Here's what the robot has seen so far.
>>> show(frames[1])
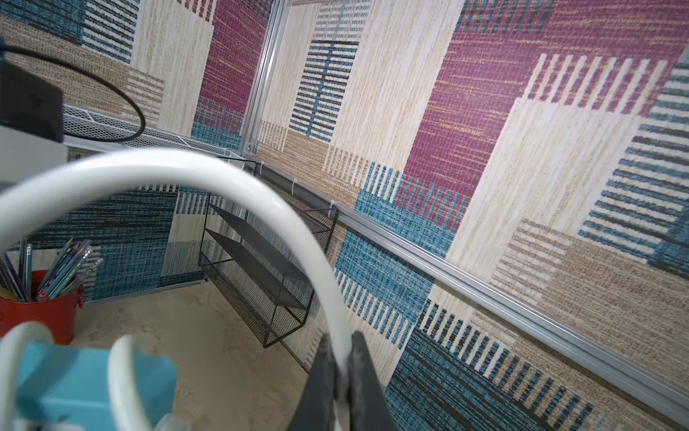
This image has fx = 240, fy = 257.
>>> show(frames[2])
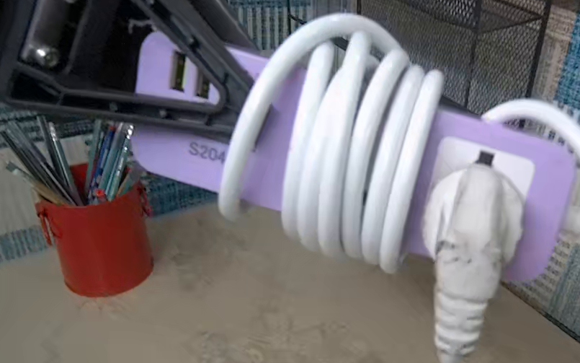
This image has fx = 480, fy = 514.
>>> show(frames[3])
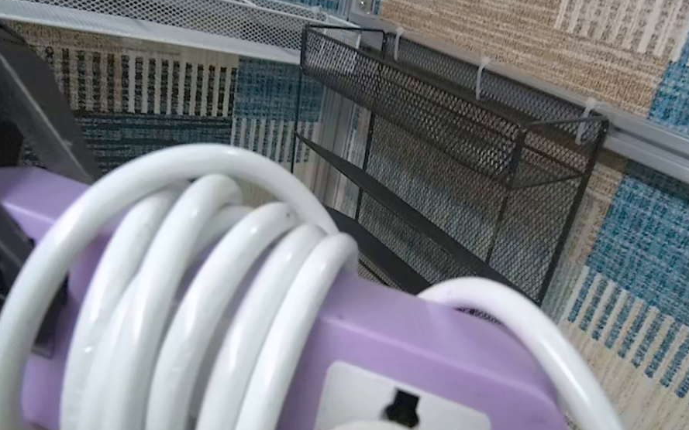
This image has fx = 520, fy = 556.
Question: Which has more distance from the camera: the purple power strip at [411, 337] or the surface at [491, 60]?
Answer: The surface at [491, 60].

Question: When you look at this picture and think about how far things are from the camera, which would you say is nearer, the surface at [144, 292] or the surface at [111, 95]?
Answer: The surface at [144, 292].

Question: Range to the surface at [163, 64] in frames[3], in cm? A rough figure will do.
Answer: 66 cm.

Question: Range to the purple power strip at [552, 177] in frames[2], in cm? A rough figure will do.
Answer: 15 cm.

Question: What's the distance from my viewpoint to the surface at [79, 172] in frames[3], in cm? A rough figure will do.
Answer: 16 cm.

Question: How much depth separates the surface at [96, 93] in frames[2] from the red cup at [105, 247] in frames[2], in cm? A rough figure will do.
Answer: 42 cm.

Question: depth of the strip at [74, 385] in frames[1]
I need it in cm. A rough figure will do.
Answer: 9 cm.

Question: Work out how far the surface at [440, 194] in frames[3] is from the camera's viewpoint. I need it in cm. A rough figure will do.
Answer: 67 cm.

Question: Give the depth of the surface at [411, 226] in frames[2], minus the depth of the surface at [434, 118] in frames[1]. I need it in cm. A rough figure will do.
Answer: -28 cm.

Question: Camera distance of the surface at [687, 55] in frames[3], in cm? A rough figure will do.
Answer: 44 cm.

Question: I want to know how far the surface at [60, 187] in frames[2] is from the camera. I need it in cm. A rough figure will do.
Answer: 62 cm.

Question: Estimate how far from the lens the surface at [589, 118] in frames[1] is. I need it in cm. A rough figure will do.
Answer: 33 cm.

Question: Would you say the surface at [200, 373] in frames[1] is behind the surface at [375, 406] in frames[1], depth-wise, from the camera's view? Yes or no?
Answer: Yes.

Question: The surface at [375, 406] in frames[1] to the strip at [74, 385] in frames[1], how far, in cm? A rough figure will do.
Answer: 11 cm.

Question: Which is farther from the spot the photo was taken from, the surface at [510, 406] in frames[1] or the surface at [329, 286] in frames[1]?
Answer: The surface at [510, 406] in frames[1].

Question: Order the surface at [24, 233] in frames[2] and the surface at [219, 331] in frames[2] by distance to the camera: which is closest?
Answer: The surface at [219, 331] in frames[2].

